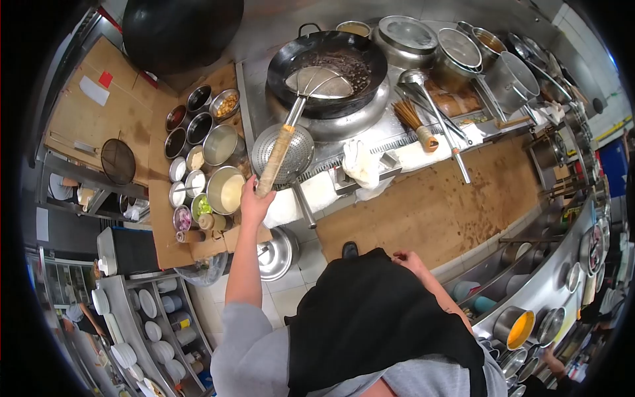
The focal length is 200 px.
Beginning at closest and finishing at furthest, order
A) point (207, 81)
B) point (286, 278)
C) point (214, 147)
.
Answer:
point (214, 147), point (207, 81), point (286, 278)

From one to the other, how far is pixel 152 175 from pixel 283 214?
0.61m

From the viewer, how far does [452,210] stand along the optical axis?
136.4 cm

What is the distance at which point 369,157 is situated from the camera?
675 mm

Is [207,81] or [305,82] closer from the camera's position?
[305,82]

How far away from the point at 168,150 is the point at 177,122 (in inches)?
7.95

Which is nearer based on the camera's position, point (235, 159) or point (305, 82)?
point (305, 82)

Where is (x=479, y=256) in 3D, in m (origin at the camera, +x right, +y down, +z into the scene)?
(1.187, 0.487, 1.274)

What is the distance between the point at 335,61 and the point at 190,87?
35.11 inches

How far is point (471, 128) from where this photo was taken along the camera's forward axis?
68.8 centimetres

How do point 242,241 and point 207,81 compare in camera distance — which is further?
point 207,81

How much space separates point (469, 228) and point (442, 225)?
10.90 inches

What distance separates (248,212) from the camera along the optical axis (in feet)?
1.58

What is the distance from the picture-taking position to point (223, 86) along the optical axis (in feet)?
2.78

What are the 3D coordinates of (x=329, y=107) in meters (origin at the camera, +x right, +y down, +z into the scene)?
(-0.012, -0.316, 0.681)

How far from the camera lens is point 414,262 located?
0.55 m

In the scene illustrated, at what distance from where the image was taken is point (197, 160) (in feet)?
2.42

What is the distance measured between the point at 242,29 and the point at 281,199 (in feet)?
3.28

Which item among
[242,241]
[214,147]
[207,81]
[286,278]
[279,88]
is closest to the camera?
[242,241]

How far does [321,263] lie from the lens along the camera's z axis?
1350 millimetres

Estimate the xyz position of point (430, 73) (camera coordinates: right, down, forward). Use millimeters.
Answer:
(489, -610, 790)

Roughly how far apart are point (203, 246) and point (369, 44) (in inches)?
41.85

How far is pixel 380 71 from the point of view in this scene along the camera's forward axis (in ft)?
1.97
